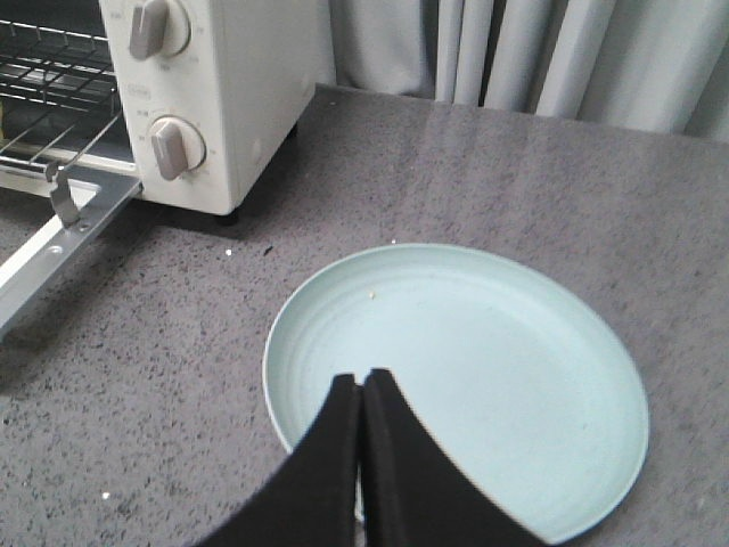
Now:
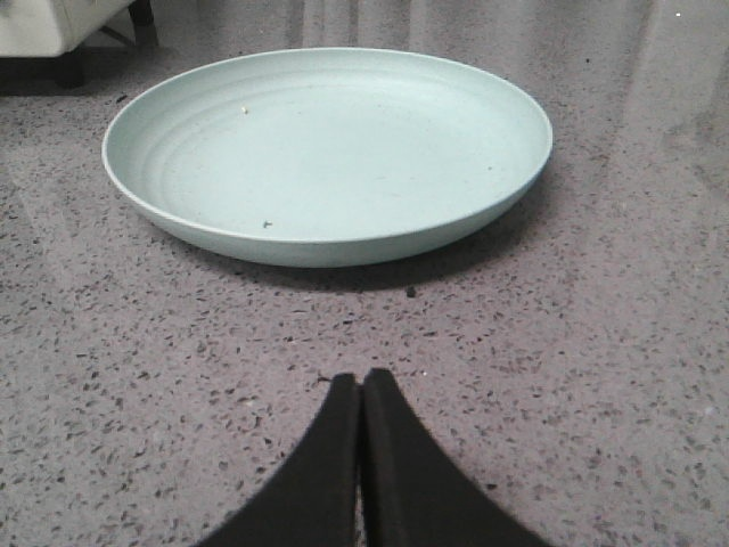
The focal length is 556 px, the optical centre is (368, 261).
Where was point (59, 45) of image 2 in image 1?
[229, 208]
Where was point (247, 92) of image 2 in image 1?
[377, 278]
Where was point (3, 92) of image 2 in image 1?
[171, 222]
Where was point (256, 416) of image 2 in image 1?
out of view
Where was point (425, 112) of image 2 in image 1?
[532, 330]
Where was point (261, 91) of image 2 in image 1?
[388, 277]
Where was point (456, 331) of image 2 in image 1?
out of view
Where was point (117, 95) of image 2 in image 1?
[265, 244]
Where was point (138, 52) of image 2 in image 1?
[282, 183]
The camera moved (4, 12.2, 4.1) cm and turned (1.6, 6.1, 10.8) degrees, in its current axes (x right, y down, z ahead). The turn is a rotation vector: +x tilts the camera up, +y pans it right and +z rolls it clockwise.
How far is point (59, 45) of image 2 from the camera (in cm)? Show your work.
Same point in image 1: (229, 208)
Lens distortion: small
Without the rotation = (229, 208) rotated by (-1.6, -6.1, -10.8) degrees = (158, 256)
Parallax in y = 256 - 45 = 211 px
Pixels from centre = 256 - 261 = -5 px
Depth = (focal length × move down - pixels from centre × move ahead) / parallax = (556 × 12.2 - (-5) × 4.1) / 211 = (6783.2 - (-20.5)) / 211 = 6803.7 / 211 = 32.2 cm
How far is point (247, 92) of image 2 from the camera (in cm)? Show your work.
Same point in image 1: (377, 278)
Lens distortion: small
Without the rotation = (377, 278) rotated by (-1.6, -6.1, -10.8) degrees = (323, 297)
Parallax in y = 297 - 92 = 205 px
Pixels from centre = 297 - 261 = 36 px
Depth = (focal length × move down - pixels from centre × move ahead) / parallax = (556 × 12.2 - 36 × 4.1) / 205 = (6783.2 - 147.6) / 205 = 6635.6 / 205 = 32.4 cm
